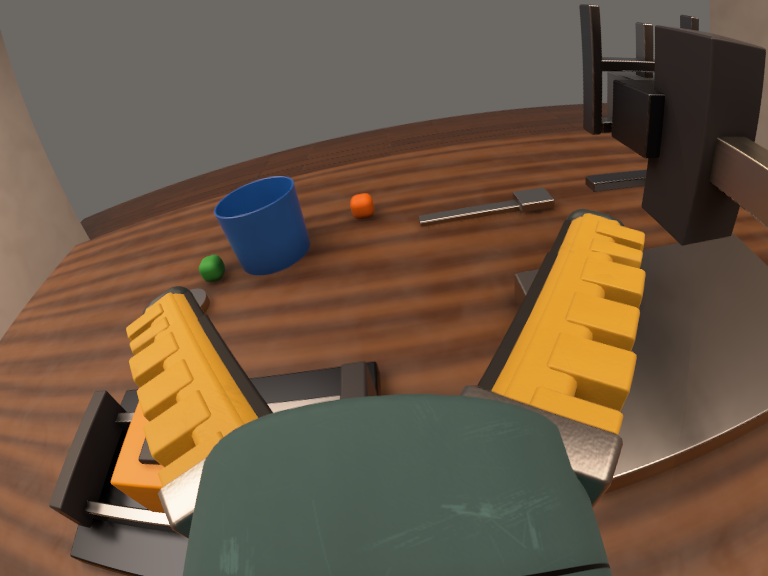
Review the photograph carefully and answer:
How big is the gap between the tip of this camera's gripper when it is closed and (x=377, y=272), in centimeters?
30.5

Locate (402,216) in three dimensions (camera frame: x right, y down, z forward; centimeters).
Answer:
(2.4, -9.4, 50.8)

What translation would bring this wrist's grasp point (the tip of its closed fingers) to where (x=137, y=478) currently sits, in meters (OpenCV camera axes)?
(-0.139, 0.109, 0.057)

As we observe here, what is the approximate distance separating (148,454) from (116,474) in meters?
0.030

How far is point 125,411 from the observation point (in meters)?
0.300

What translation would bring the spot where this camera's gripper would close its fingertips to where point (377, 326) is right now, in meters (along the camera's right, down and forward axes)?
(-0.004, 0.036, 0.240)

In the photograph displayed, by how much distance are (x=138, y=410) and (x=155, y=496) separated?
6.2 centimetres

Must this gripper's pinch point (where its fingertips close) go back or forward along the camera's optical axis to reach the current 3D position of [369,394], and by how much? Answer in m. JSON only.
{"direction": "forward", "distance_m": 0.132}

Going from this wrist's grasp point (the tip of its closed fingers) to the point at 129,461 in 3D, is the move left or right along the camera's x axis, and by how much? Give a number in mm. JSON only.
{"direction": "left", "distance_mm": 151}

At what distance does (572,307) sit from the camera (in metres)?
0.073

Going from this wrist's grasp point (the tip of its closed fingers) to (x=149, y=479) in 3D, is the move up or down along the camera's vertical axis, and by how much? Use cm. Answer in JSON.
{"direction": "down", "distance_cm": 10.8}

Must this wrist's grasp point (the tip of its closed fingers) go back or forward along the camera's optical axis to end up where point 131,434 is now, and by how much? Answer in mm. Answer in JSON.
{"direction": "forward", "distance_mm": 83}

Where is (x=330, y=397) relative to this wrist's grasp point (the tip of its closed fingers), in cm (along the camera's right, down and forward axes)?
(-3.6, 7.8, 15.2)

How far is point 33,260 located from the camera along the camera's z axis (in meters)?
2.335

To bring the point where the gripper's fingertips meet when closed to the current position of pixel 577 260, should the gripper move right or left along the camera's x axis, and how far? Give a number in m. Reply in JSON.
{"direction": "right", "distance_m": 0.047}

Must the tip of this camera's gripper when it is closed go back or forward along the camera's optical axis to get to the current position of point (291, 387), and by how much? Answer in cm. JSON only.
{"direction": "forward", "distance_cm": 18.3}

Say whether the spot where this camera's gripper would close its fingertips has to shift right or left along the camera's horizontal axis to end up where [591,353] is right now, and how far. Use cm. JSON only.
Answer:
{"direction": "right", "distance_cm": 3.9}

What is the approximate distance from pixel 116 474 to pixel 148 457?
29 mm

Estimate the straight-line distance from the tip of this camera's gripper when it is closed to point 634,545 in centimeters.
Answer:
22.2

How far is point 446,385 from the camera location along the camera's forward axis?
293 millimetres
